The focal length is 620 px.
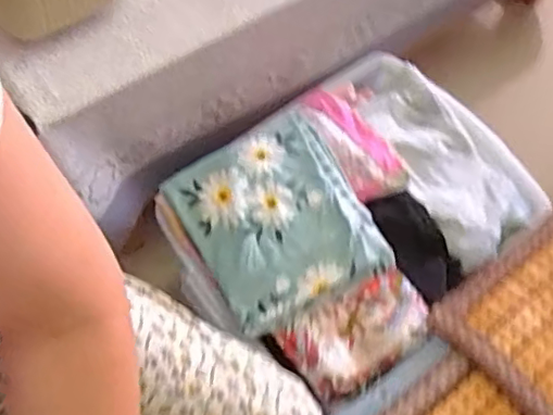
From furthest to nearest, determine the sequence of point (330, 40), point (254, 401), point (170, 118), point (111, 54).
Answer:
1. point (330, 40)
2. point (170, 118)
3. point (111, 54)
4. point (254, 401)

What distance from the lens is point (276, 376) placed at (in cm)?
53.6

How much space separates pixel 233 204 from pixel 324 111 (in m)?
0.192

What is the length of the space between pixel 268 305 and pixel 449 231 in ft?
0.842

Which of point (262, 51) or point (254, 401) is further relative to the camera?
point (262, 51)

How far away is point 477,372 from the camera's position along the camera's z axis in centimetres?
62.9

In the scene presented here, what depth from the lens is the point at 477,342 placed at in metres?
0.644

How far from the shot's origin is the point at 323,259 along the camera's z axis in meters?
0.716

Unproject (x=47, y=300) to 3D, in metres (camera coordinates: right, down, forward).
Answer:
(-0.111, 0.045, 0.296)

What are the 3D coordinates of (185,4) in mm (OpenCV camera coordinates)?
(-105, -234, 715)

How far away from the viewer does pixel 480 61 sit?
4.520 feet

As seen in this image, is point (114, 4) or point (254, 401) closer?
point (254, 401)

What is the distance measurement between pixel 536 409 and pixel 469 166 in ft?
1.161

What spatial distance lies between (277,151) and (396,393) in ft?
1.018

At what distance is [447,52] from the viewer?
4.033 ft

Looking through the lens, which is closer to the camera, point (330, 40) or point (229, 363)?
point (229, 363)

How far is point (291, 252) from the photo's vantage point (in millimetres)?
720

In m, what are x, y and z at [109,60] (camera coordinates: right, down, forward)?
(-0.181, -0.160, 0.668)

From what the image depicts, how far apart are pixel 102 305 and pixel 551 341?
49.8 cm

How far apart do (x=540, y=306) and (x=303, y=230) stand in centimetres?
26.3

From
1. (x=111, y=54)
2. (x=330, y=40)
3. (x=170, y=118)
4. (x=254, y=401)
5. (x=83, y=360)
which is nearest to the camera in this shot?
(x=83, y=360)

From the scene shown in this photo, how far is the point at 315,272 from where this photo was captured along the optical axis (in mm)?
700

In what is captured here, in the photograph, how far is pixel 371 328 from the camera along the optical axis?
2.321 feet
